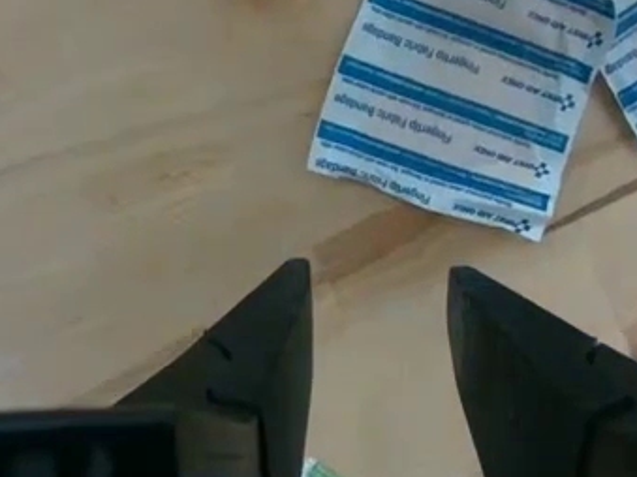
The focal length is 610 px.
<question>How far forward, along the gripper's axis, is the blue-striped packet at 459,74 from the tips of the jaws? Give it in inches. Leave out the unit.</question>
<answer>2.1</answer>
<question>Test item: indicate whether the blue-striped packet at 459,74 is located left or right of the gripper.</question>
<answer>right</answer>
